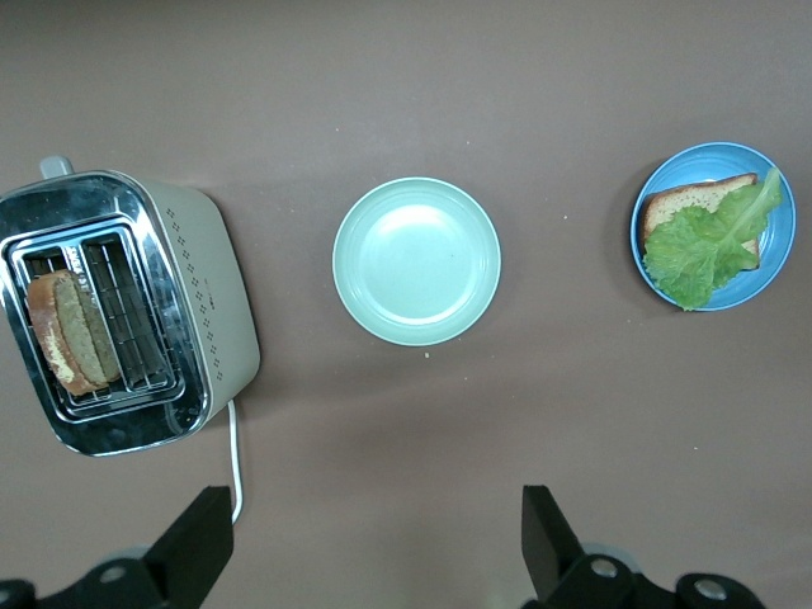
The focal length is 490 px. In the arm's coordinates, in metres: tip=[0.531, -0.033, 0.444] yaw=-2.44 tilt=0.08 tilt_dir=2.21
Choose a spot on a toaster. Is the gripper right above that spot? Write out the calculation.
Toaster: at (209, 305)
Going straight down, the gripper lands at: (403, 298)
Gap right in the picture ≈ -0.186 m
Gap up in the picture ≈ 0.016 m
Picture right, in the arm's axes = (cos(yaw), sin(yaw)) = (cos(-2.44), sin(-2.44)) = (-0.764, -0.645)
Picture up, in the arm's axes = (-sin(yaw), cos(yaw)) = (0.645, -0.764)
Move = gap right × picture right + gap up × picture up = -0.186 × (-0.764, -0.645) + 0.016 × (0.645, -0.764) = (0.152, 0.108) m
New position = tip + move = (0.531, -0.033) + (0.152, 0.108) = (0.683, 0.075) m
Length of the move = √(0.152² + 0.108²) = 0.186 m
Lined up (within 0.02 m)? 0.186 ≥ 0.02, so no
